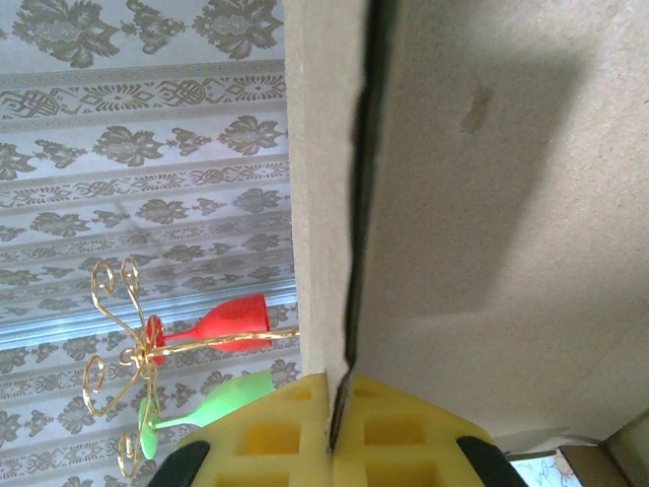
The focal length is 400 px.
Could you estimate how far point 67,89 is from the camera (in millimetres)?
357

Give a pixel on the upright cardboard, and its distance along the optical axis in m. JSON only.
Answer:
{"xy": [487, 202], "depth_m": 0.105}

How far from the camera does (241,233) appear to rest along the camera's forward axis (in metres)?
0.67

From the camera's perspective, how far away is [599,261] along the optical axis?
124 mm

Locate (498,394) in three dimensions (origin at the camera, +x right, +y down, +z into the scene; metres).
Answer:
(0.076, 0.067, 0.174)

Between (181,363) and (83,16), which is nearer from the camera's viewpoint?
(83,16)

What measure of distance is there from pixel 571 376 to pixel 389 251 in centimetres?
12.1

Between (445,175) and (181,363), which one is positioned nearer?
(445,175)

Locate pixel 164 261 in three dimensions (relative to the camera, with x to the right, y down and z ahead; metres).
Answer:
(-0.289, 0.032, 0.701)

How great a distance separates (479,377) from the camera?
0.16 metres

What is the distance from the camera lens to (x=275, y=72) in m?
0.39

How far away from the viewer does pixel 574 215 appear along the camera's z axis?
11.1 cm

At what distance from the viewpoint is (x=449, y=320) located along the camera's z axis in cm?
13.5

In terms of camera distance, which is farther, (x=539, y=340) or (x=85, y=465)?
(x=85, y=465)

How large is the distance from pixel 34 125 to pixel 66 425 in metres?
0.64

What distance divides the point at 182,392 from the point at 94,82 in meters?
0.64

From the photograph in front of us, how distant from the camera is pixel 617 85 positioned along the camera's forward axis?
0.283 feet

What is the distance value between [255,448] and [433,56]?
8.3cm
